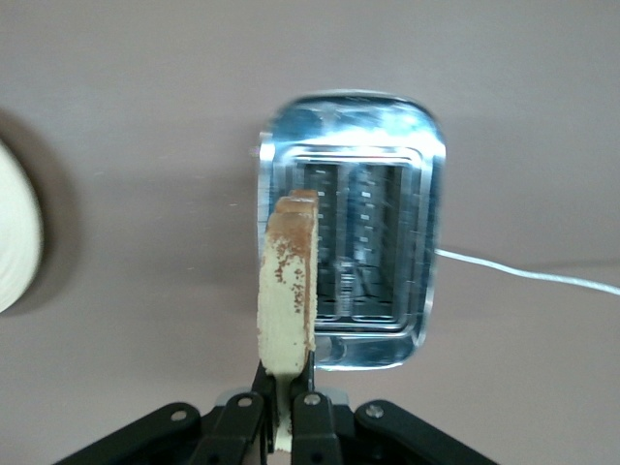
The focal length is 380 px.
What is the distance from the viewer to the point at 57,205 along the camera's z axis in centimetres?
50.5

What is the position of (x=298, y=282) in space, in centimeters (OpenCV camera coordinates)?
(-0.5, 1.6, 12.6)

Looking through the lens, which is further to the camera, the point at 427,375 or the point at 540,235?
the point at 427,375

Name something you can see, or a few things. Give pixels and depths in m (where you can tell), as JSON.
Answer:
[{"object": "white cord", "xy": [542, 276]}, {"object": "toast", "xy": [289, 292], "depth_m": 0.127}]

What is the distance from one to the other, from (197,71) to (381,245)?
0.320 m

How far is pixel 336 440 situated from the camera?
92 mm

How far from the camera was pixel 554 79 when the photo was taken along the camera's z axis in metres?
0.452

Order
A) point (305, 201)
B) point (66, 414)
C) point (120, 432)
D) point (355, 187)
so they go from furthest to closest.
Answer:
point (66, 414) > point (355, 187) > point (305, 201) > point (120, 432)

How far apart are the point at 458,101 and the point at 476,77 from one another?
3.4 cm

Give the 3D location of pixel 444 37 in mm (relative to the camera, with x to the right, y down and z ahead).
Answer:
(158, -235, 444)

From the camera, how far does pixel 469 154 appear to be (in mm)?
475

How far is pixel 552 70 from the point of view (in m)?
0.450

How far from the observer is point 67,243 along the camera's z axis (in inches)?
20.38

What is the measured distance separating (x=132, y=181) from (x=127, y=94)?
0.110 meters

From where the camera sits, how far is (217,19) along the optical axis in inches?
17.56

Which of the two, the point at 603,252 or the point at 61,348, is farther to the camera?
the point at 61,348

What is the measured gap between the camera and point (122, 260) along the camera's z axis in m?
0.521

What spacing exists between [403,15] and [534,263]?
0.363 metres
